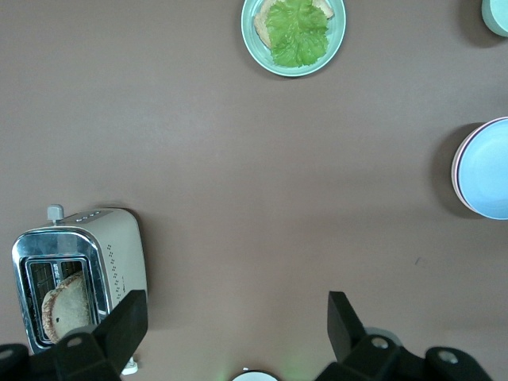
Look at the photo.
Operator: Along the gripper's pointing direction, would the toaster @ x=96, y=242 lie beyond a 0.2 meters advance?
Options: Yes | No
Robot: Yes
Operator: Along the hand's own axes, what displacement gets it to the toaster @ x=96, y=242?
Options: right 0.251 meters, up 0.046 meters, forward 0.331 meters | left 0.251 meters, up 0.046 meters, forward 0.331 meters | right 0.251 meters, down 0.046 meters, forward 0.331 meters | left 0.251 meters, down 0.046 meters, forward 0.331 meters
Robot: left 0.251 meters, down 0.046 meters, forward 0.331 meters
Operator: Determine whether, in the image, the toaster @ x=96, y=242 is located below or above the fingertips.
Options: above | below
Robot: above
